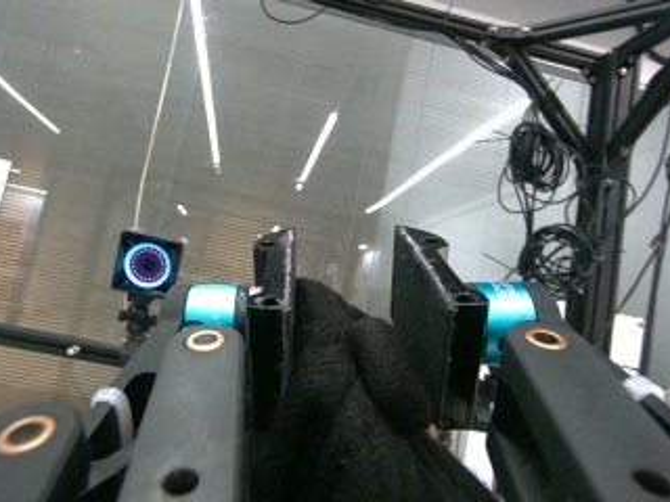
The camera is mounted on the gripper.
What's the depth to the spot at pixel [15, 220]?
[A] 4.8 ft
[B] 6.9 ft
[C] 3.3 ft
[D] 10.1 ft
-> [B]
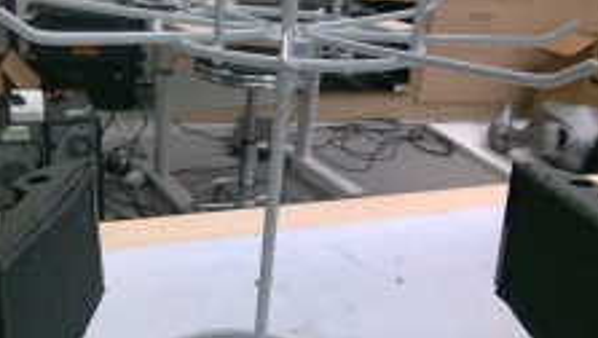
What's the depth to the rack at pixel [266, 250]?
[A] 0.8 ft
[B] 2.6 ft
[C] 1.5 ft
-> [A]
